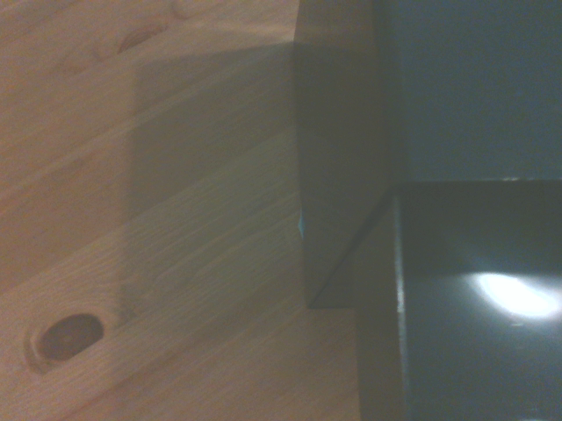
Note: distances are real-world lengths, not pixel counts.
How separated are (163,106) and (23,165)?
3.28 inches

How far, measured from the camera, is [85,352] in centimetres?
26.6

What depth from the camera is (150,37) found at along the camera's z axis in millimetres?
325

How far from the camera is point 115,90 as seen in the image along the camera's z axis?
312 mm

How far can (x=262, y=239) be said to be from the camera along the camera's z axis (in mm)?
289

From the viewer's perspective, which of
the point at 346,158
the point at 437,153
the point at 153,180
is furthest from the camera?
the point at 153,180

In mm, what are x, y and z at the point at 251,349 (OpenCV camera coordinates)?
(-14, 68, 271)

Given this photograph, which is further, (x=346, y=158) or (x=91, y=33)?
(x=91, y=33)

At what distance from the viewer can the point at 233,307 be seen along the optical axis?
0.277m

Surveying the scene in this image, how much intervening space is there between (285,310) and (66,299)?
112 mm

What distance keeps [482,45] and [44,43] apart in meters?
0.272

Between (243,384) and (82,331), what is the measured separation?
8.5 cm

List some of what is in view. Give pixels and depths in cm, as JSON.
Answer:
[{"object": "top drawer", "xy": [342, 175], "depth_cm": 17.9}]

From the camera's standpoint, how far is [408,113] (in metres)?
0.128

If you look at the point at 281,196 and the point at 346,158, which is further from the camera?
the point at 281,196

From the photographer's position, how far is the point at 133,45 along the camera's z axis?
1.058 ft

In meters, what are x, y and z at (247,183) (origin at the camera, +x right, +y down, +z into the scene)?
(-0.018, -0.019, 0.299)

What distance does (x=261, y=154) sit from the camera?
30.5cm
